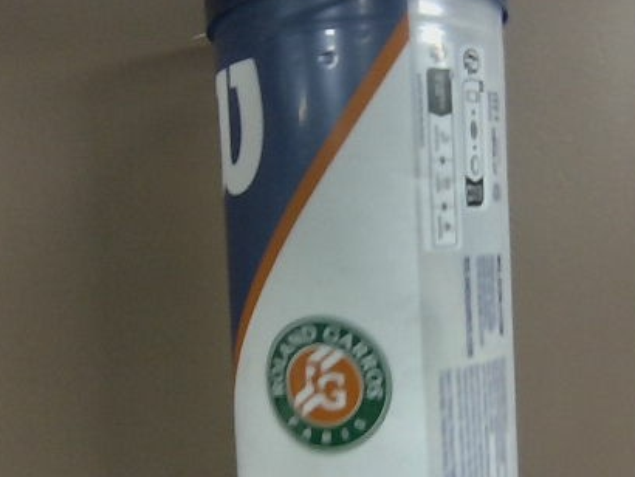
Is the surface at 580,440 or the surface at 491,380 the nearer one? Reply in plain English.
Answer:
The surface at 491,380 is nearer.
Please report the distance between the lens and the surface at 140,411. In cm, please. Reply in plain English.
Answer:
I'd say 21.5 centimeters.
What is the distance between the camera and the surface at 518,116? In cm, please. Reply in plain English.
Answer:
Around 24.0 centimeters.
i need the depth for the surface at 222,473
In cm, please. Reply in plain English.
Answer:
The camera is 22.0 centimeters from the surface at 222,473.
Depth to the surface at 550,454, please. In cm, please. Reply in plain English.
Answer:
About 24.3 centimeters from the camera.
